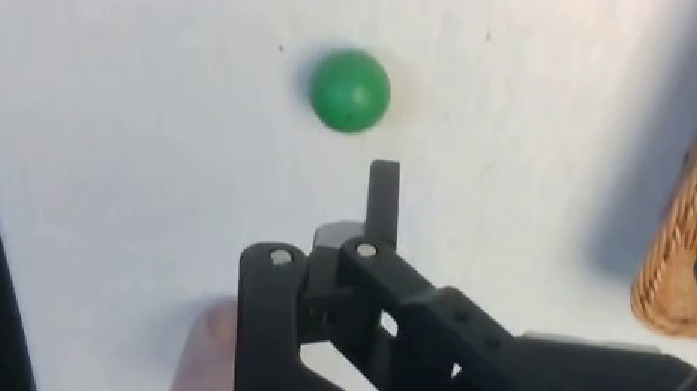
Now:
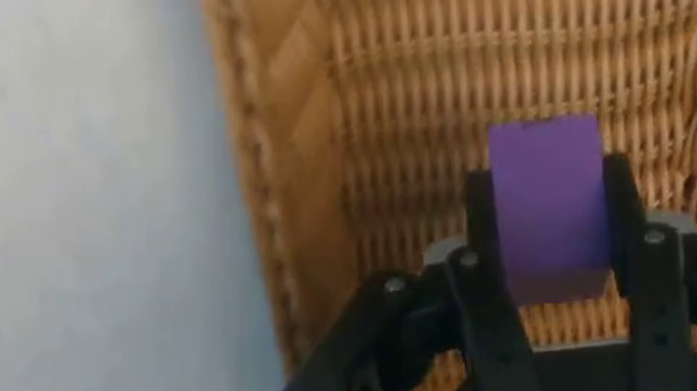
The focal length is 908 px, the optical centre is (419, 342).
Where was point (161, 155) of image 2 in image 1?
[649, 8]
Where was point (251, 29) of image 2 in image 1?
out of view
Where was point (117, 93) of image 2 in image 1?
out of view
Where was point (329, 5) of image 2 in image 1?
out of view
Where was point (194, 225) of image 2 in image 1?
[636, 62]
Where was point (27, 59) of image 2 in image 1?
out of view
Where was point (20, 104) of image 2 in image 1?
out of view
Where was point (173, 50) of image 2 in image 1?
out of view
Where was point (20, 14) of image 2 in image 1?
out of view
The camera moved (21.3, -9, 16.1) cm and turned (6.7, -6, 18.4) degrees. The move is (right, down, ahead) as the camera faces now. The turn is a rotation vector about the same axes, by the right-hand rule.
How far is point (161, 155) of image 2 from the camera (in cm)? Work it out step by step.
Match in image 1: (649, 8)
Lens distortion: small
Without the rotation = (649, 8) rotated by (-6.7, 6, -18.4) degrees = (640, 47)
Shift in x = 640 - 161 = 479 px
Pixels from centre = 640 - 419 = 221 px
Depth = (focal length * move right - pixels from centre * move ahead) / shift = (908 * 21.3 - 221 * 16.1) / 479 = (19340.4 - 3558.1) / 479 = 15782.3 / 479 = 32.9 cm
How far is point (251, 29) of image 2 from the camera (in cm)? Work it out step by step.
Match in image 1: out of view, so can't triangulate
Estimated depth ≈ 25.0 cm
